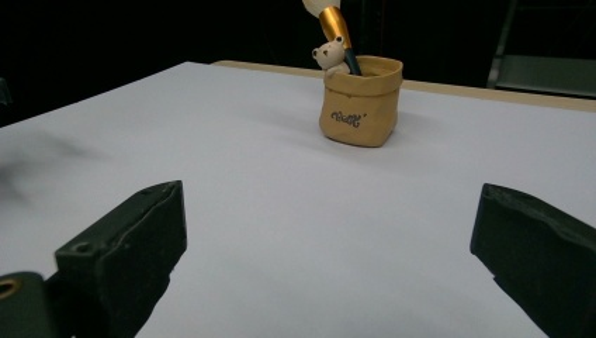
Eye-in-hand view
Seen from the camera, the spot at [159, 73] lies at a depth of 25.3 inches.
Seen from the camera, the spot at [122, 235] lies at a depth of 2.4 inches.
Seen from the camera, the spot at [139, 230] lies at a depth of 2.6 inches.
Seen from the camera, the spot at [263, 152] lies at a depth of 13.2 inches.
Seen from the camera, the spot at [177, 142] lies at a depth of 14.9 inches.
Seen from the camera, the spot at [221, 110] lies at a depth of 17.6 inches.
